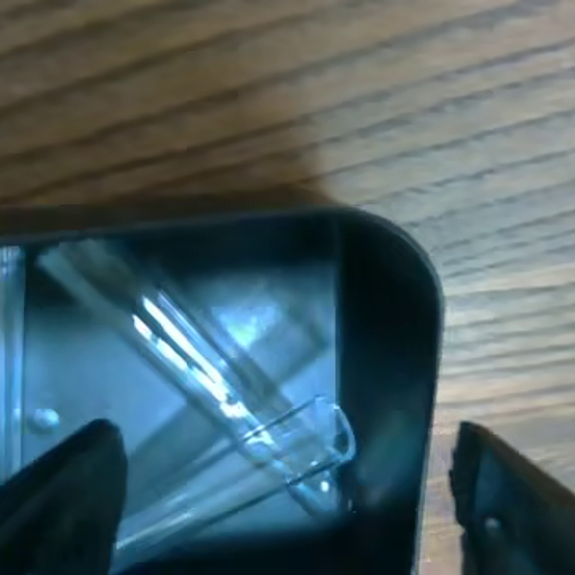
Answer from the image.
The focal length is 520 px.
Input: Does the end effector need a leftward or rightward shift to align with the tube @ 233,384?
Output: left
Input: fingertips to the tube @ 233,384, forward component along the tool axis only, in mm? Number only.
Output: 38
